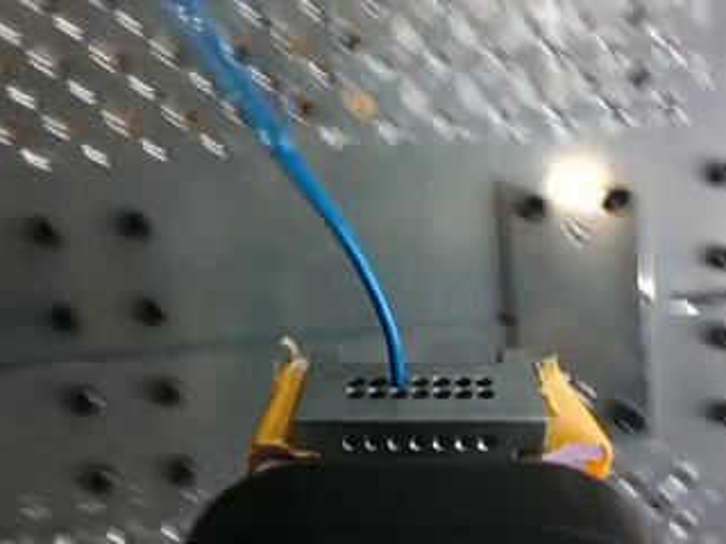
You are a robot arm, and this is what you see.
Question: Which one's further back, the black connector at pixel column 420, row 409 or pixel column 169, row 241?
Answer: pixel column 169, row 241

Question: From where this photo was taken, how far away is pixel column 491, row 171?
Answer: 244 mm

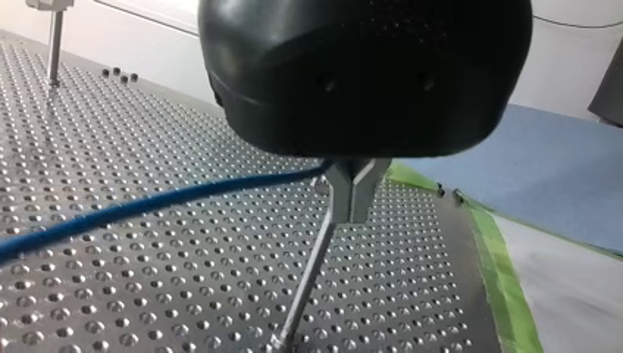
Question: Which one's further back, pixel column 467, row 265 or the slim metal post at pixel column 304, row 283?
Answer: pixel column 467, row 265

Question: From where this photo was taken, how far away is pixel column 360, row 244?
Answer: 428 mm

